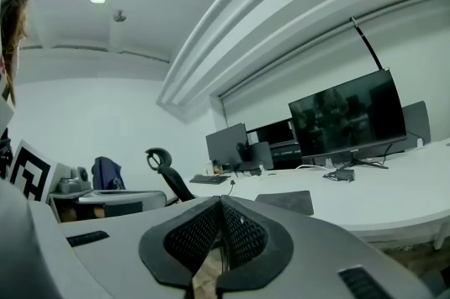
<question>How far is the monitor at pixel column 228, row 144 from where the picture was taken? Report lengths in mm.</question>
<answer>It's about 1218 mm away.</answer>
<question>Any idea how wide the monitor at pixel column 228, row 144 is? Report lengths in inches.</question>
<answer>Close to 13 in.</answer>
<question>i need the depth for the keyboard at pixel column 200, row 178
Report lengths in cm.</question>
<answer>121 cm from the camera.</answer>
